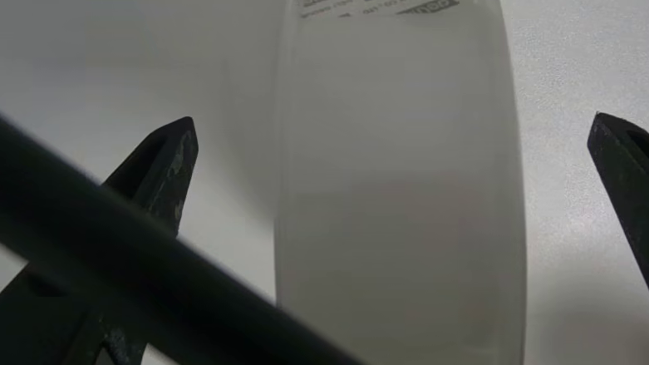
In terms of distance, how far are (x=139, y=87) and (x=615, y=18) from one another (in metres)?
0.15

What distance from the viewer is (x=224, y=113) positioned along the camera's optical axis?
0.18 metres

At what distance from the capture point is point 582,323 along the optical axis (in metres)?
0.19

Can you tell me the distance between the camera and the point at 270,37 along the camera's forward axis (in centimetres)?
16.8

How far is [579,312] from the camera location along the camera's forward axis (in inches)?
7.59

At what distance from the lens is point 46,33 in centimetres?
17.4

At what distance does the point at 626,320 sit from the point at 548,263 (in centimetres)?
3.8

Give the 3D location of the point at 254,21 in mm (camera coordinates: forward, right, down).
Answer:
(167, -22, -51)

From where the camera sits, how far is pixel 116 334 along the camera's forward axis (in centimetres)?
7.8

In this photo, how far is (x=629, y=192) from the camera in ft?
0.35

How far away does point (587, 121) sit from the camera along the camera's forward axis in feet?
0.56

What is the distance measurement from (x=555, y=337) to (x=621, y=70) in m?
0.10

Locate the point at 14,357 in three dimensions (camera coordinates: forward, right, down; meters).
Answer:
(0.066, -0.037, 0.021)

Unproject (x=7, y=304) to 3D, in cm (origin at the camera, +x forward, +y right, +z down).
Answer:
(7.3, -4.2, 1.6)

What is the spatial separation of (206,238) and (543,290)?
122 mm

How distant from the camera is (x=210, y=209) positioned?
7.48 inches

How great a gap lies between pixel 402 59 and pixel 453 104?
1.1cm

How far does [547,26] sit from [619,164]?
67 millimetres
